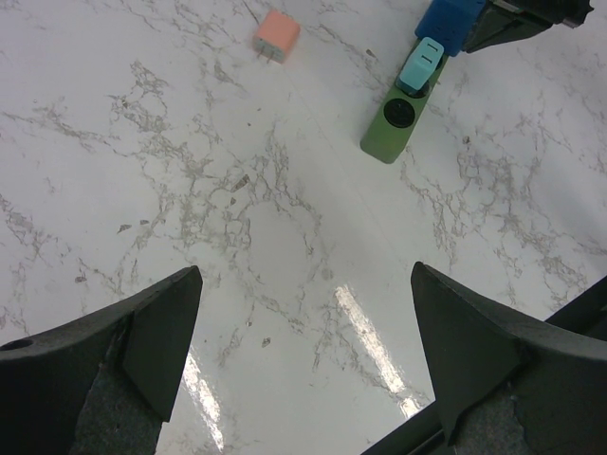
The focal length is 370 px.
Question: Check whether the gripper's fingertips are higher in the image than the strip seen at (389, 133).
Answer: No.

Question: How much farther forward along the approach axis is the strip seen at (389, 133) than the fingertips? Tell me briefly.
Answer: 0.264 metres.

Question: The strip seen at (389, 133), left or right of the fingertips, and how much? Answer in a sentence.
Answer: That's 0.091 metres to the right.

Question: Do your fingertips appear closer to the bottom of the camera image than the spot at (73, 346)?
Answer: No.

